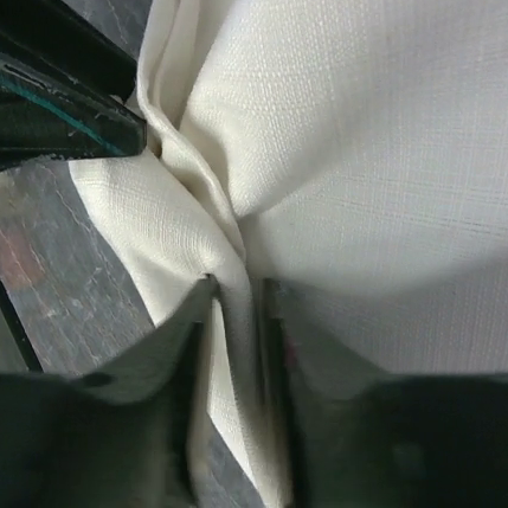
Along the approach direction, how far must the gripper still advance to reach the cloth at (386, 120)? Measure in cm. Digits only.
1.0
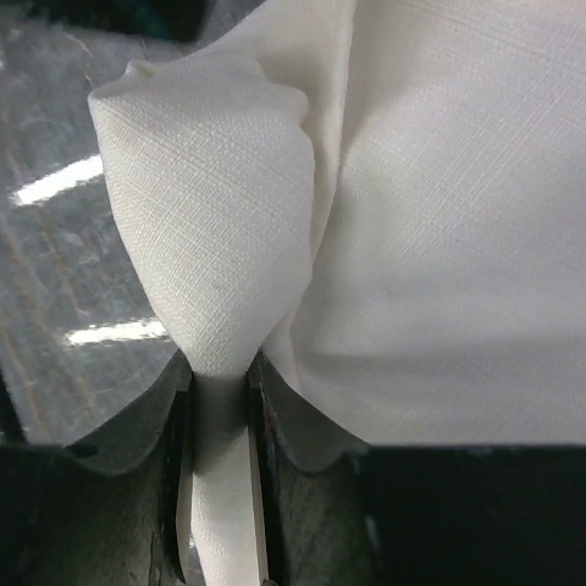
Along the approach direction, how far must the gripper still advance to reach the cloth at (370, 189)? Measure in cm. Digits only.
2.0
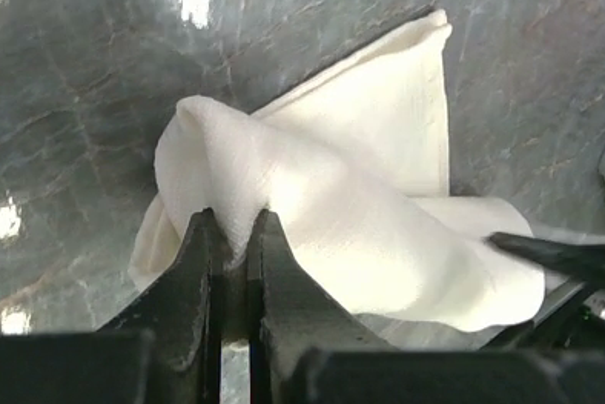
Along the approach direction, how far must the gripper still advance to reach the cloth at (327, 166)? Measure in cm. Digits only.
3.0
